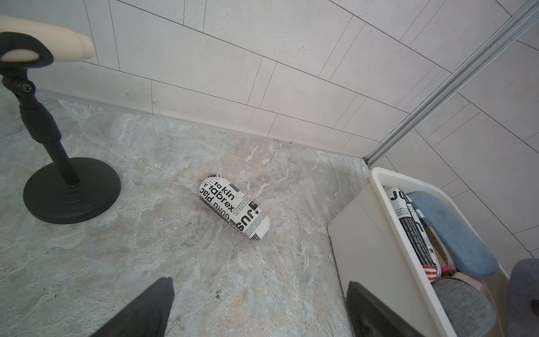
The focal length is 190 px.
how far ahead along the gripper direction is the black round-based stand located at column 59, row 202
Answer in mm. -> 168
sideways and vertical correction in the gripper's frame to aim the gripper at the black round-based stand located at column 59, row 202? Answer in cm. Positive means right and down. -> (-29.8, 6.8)
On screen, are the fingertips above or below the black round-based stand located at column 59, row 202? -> below
